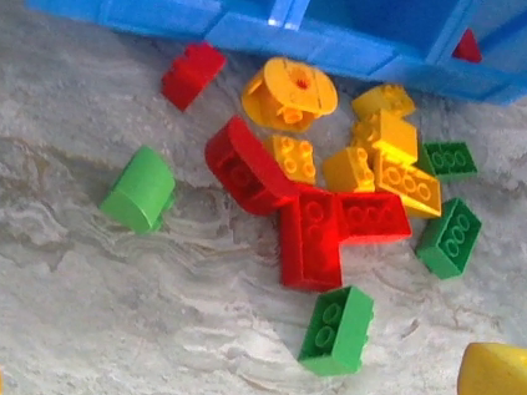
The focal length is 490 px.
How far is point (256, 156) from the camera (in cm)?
29.5
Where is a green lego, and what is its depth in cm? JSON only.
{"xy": [335, 338], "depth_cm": 28.0}
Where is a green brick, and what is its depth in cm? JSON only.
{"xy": [446, 161], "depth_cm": 41.2}
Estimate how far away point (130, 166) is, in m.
0.25
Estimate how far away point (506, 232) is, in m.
0.45
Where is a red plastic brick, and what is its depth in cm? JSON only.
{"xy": [239, 161], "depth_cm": 29.8}
